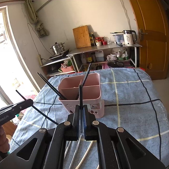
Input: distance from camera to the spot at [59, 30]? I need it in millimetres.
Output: 1375 mm.
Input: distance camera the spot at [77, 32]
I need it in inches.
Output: 52.2 in.
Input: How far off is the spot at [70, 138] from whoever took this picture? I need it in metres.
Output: 0.062 m.
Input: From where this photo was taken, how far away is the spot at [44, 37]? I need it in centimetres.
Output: 146.0 cm.
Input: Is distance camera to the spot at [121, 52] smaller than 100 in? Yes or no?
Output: Yes.
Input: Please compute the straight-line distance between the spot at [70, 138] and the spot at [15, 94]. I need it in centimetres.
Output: 387.6 cm.
